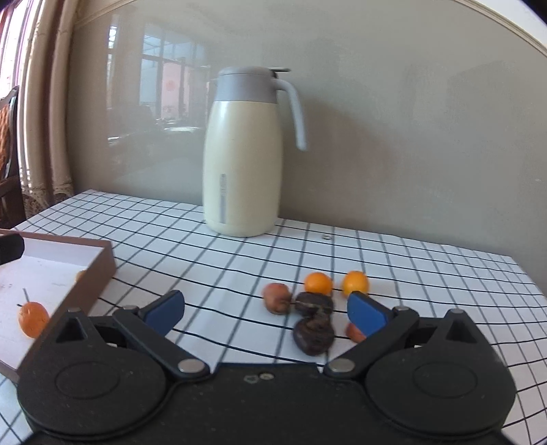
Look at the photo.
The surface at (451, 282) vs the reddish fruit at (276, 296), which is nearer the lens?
reddish fruit at (276, 296)
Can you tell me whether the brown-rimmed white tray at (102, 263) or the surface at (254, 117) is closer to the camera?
brown-rimmed white tray at (102, 263)
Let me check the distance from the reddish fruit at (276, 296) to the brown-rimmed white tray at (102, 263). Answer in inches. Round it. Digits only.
8
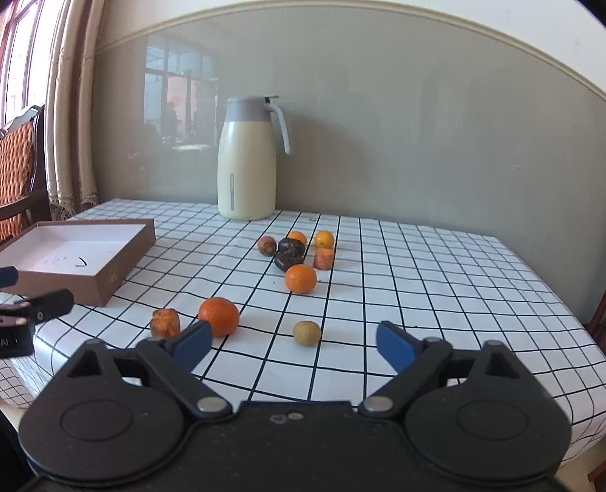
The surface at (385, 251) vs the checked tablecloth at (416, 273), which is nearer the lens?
checked tablecloth at (416, 273)
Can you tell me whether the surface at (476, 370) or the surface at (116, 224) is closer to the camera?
surface at (476, 370)
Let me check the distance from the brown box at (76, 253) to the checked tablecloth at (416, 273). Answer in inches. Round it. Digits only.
24
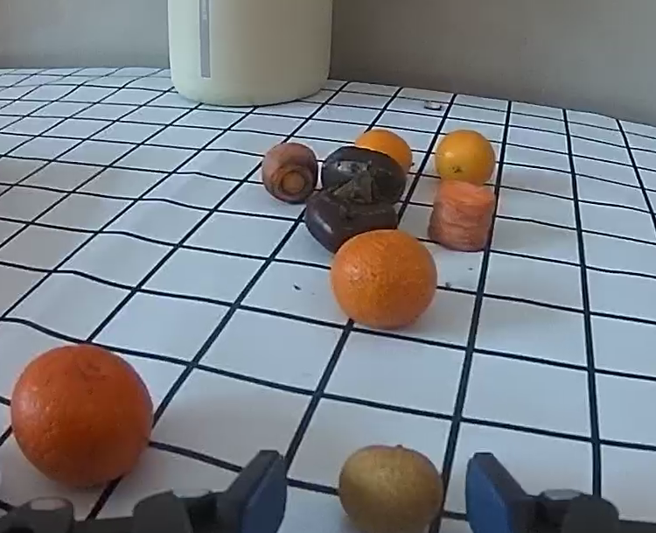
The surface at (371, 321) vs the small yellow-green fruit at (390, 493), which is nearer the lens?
small yellow-green fruit at (390, 493)
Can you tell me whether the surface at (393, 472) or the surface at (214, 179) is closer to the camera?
surface at (393, 472)
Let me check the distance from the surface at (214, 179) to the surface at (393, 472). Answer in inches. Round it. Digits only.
10
